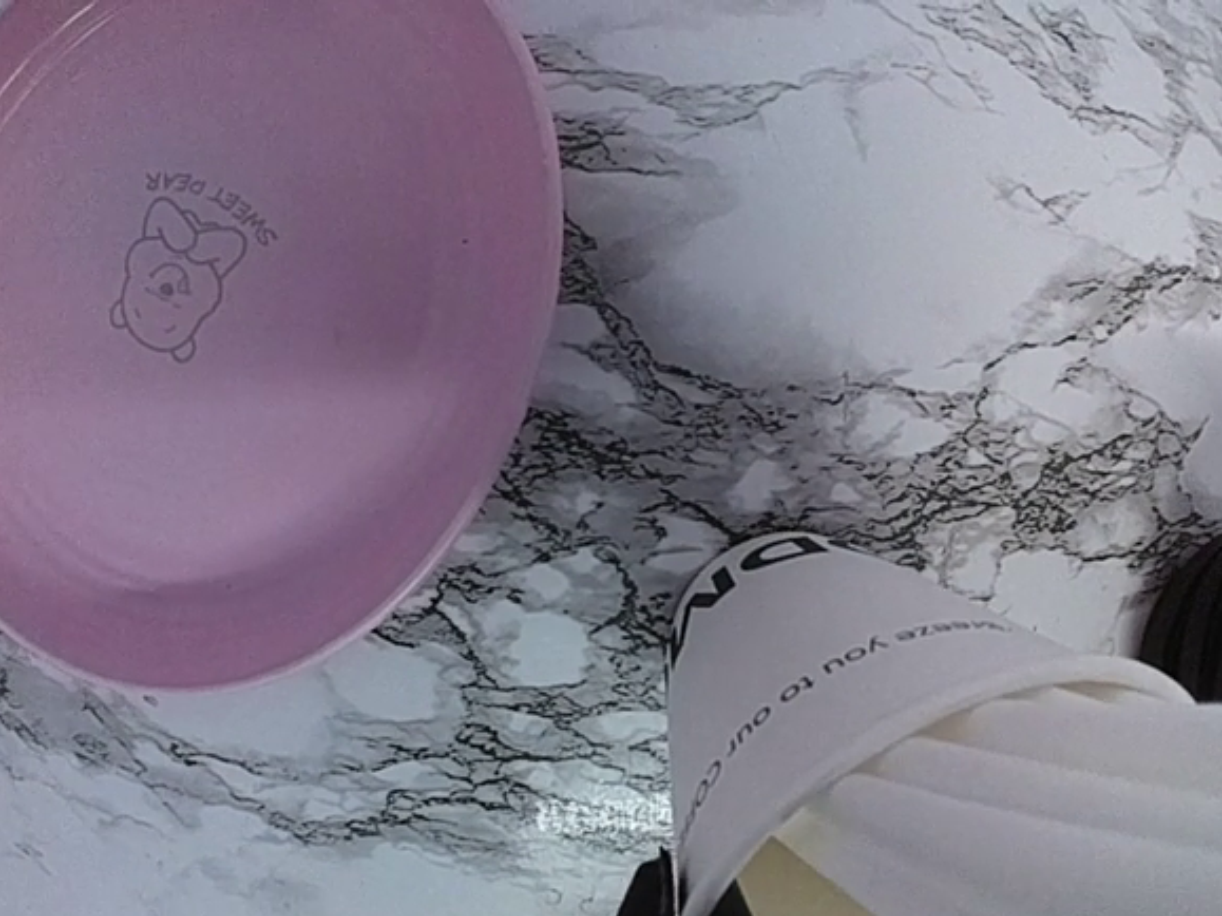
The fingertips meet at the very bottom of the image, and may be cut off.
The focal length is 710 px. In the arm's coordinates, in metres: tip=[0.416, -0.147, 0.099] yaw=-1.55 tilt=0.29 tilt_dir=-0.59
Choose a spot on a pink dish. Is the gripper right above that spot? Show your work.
Pink dish: at (277, 216)
Where the gripper would land: (625, 660)
Offset right in the picture ~ -0.082 m
Offset up in the picture ~ 0.117 m
Picture right, in the arm's axes = (cos(yaw), sin(yaw)) = (cos(-1.55), sin(-1.55)) = (0.021, -1.000)
Picture up, in the arm's axes = (-sin(yaw), cos(yaw)) = (1.000, 0.021)
Move = offset right * picture right + offset up * picture up = -0.082 * (0.021, -1.000) + 0.117 * (1.000, 0.021) = (0.115, 0.084) m
New position = tip + move = (0.416, -0.147) + (0.115, 0.084) = (0.531, -0.063) m
Distance to move = sqrt(0.115**2 + 0.084**2) = 0.142 m
Lined up (within 0.02 m)? 0.142 >= 0.02, so no
